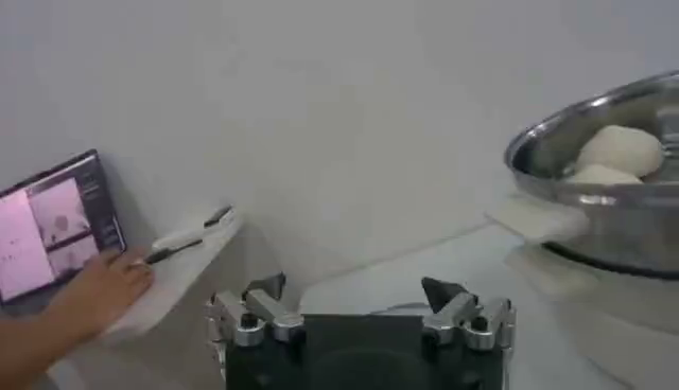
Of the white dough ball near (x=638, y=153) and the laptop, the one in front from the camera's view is the white dough ball.
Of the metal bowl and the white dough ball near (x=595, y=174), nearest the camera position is the metal bowl.
